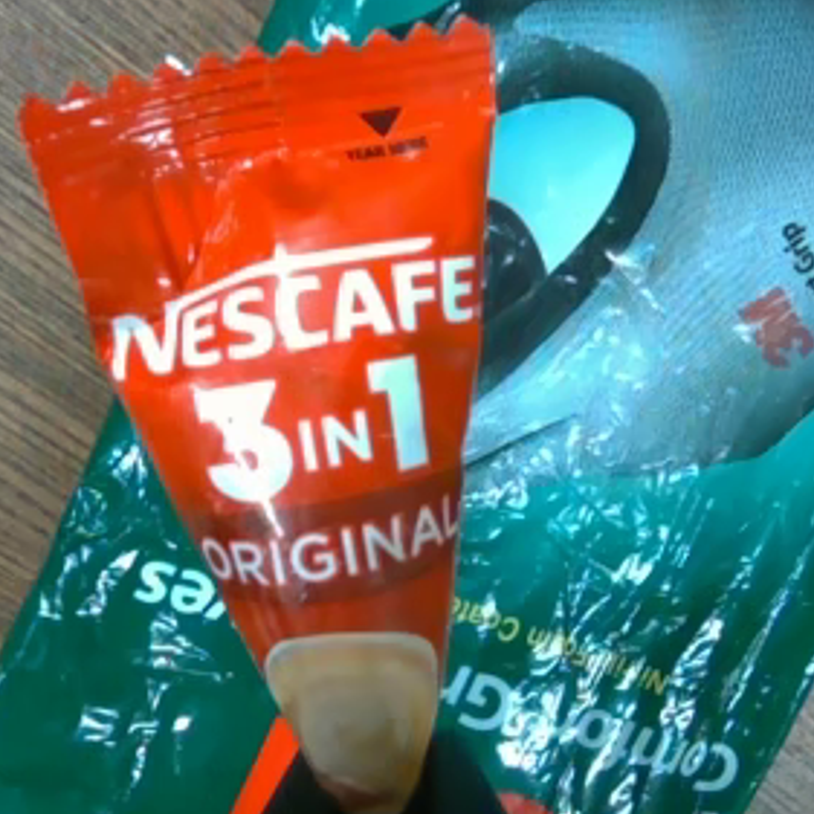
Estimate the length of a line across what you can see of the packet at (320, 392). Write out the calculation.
Actual size ≈ 6.0 cm
Edge pixels: (248, 53), (407, 795)
Size in pixels = √((407 - 248)² + (795 - 53)²) = 759 px
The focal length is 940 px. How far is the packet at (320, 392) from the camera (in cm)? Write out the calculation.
Distance from the camera = focal length × actual size / size in pixels = 940 × 6.0 / 759 = 7.4 cm
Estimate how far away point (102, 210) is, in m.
0.072
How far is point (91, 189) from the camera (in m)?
0.072
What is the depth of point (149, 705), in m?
0.148
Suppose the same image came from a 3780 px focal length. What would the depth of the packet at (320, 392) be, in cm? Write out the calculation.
Distance from the camera = focal length × actual size / size in pixels = 3780 × 6.0 / 759 = 29.9 cm
